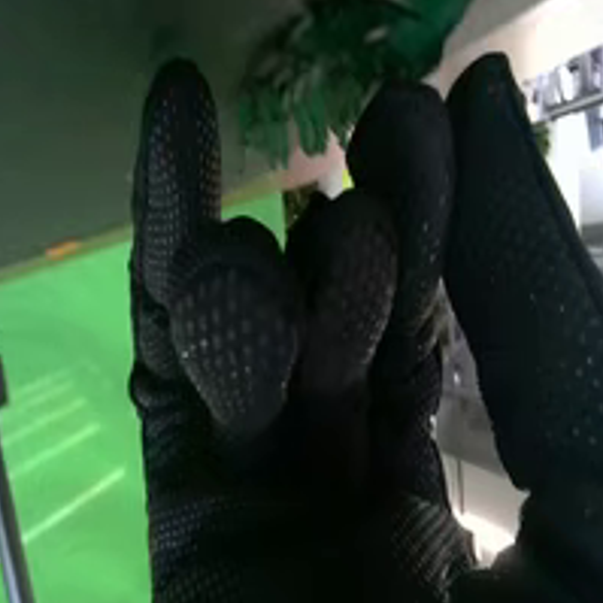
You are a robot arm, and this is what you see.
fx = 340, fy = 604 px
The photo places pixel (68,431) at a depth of 104.7 cm.
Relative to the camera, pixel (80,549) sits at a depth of 107.1 cm.
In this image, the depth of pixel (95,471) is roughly 109.8 cm.
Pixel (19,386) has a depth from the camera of 97.0 cm.
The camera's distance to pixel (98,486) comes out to 110.3 cm.
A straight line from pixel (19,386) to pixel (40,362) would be 6.2 cm long.
